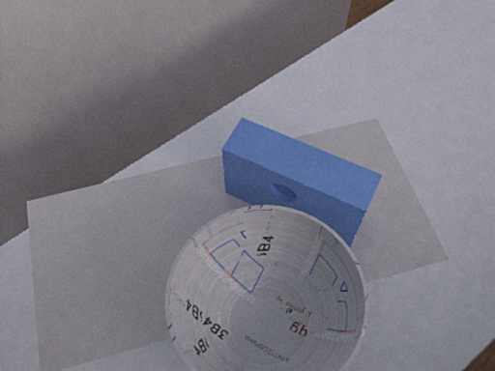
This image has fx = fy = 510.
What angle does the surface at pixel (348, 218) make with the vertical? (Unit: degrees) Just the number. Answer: 0
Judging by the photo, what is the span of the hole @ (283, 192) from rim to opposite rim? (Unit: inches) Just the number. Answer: 1.5
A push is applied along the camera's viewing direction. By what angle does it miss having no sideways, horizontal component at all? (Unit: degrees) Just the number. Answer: 30
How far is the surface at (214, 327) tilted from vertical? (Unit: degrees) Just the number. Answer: 46
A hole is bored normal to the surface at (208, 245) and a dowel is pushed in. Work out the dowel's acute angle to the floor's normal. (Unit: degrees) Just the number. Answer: 72
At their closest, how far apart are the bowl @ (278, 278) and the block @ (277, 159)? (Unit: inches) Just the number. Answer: 1.3
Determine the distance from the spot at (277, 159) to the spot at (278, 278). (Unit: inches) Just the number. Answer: 6.3
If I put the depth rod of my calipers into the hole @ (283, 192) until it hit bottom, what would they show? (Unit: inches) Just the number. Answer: 0.3
